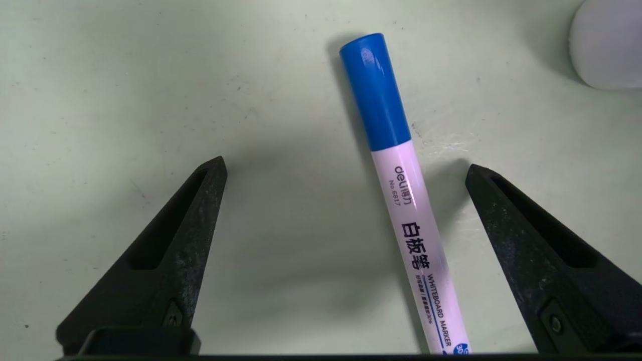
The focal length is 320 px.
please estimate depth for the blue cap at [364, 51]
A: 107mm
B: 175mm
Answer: A
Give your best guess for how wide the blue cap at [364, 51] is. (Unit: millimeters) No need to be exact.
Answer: 14mm
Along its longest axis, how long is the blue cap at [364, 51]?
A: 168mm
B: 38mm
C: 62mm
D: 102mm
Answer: B
